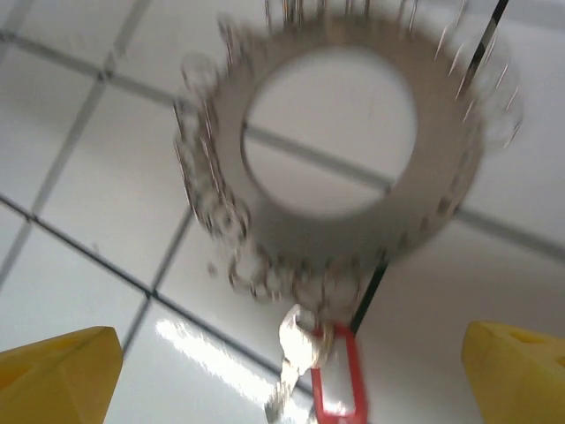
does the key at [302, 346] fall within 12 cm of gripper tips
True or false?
True.

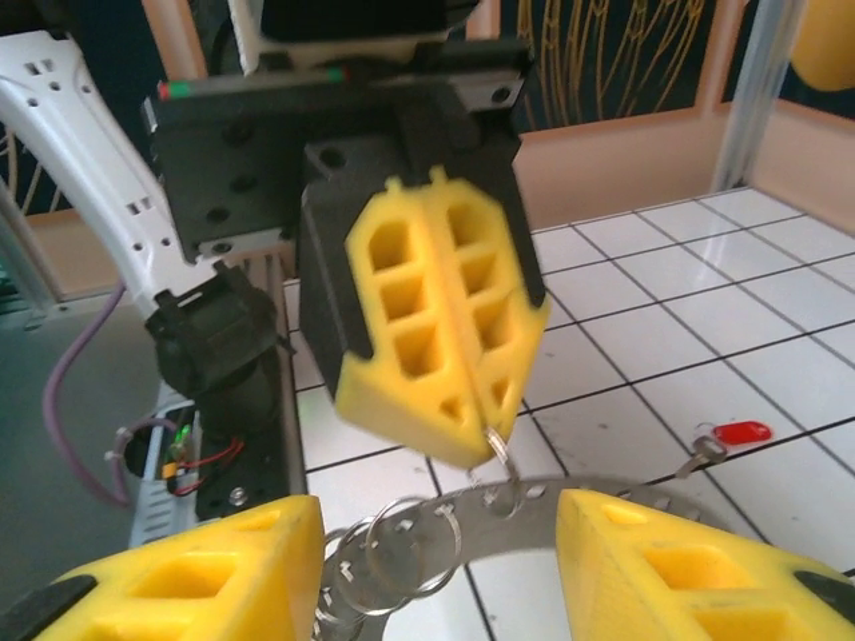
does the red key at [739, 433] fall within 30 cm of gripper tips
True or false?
False.

